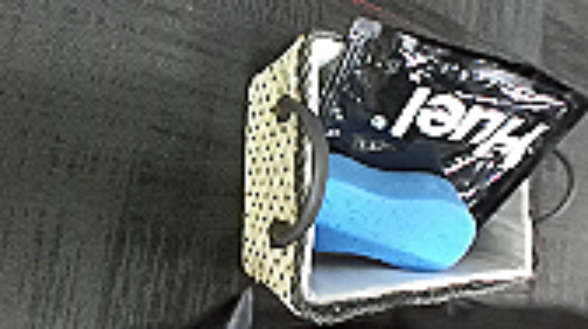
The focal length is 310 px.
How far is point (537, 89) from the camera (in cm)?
32.8
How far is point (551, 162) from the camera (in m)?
0.795
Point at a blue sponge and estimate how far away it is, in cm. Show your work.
Pixel: (393, 218)
Edge pixels: (388, 261), (406, 172)
Span in pixels = √((406 − 388)² + (261 − 172)²) = 91 px
Real span ≈ 11.6 cm
Depth = focal length × real span ÷ span in pixels = 310 × 11.6 ÷ 91 = 39.5 cm
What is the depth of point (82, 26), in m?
0.374
